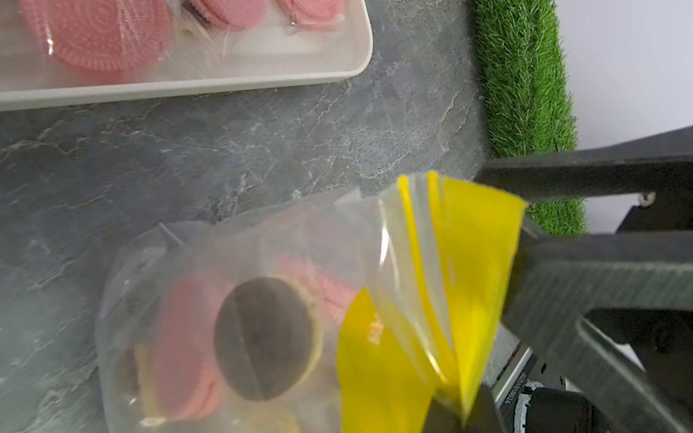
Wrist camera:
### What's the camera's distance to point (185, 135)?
Approximately 22.3 cm.

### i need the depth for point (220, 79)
Around 20.7 cm.

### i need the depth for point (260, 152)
Roughly 24.7 cm from the viewpoint.

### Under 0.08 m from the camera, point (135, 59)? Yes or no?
No.

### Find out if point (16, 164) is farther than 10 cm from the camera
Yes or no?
Yes.

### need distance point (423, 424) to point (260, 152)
Around 18.7 cm, point to point.

